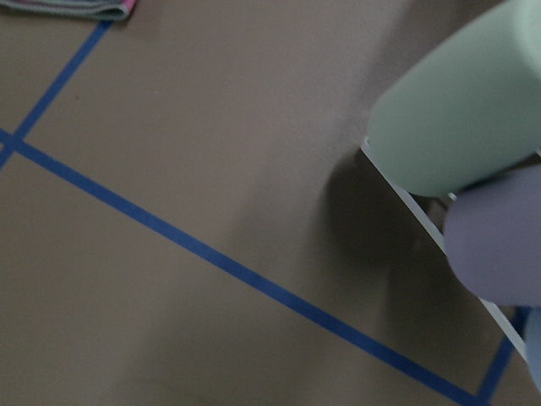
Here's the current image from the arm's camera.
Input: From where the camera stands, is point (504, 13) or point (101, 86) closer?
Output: point (504, 13)
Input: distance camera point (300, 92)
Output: 0.313 m
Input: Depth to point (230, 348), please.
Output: 0.274 m
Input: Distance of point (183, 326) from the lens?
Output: 0.276 m
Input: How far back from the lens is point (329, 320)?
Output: 0.278 m
